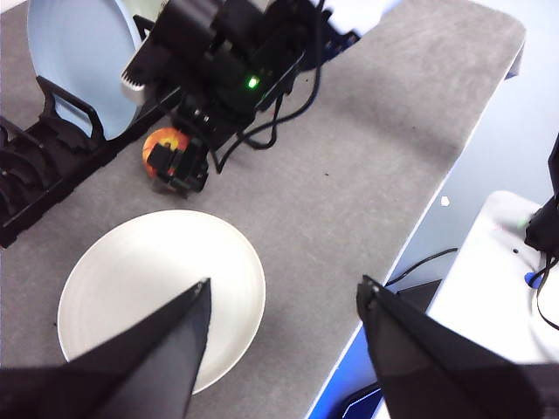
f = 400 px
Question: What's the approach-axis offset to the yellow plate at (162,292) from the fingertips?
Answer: 25.2 cm

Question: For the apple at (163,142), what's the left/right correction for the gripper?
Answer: left: 14.0 cm

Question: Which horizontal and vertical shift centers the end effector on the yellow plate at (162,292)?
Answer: left: 13.2 cm, down: 15.9 cm

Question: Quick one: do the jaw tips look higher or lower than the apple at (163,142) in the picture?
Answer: lower

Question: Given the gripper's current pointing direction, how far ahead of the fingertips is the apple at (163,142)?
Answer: 33.7 cm

